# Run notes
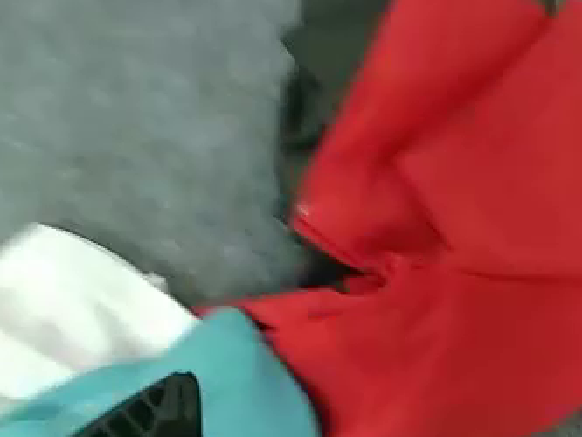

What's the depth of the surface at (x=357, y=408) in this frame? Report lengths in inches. 9.7 inches.
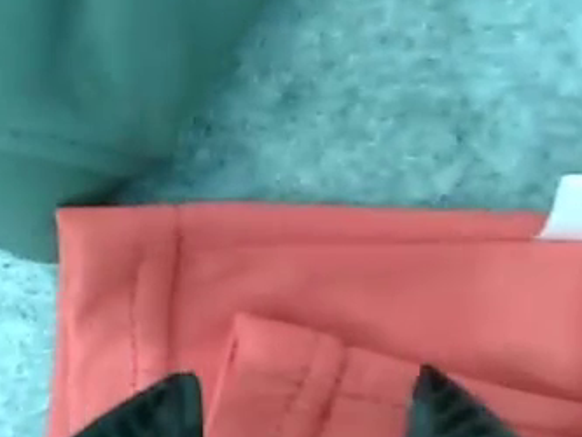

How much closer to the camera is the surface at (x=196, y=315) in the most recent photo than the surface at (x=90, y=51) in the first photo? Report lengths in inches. 8.0 inches.
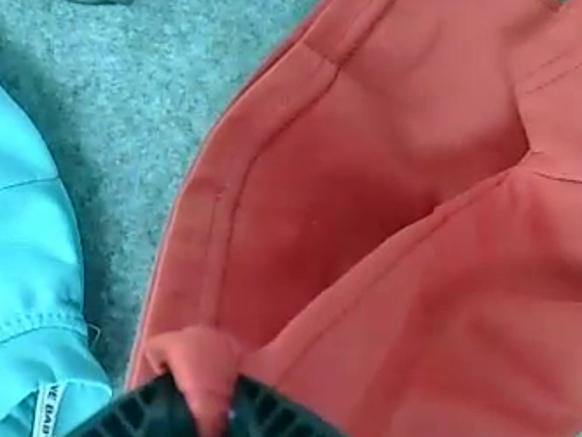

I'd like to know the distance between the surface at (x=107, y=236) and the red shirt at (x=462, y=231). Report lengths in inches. 5.1 inches.
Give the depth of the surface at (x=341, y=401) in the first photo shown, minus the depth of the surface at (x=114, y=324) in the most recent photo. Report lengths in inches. -1.6 inches.
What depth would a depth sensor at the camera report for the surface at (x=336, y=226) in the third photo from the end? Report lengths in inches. 10.5 inches.
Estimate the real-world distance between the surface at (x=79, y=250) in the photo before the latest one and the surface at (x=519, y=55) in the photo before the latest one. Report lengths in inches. 3.1 inches.
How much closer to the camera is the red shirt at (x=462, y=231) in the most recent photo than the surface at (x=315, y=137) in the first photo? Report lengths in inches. 1.6 inches.
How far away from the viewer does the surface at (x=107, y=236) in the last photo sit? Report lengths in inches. 11.4 inches.
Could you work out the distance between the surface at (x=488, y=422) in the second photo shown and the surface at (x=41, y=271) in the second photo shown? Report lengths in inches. 3.1 inches.
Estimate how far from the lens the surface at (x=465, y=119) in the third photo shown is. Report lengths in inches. 10.5 inches.
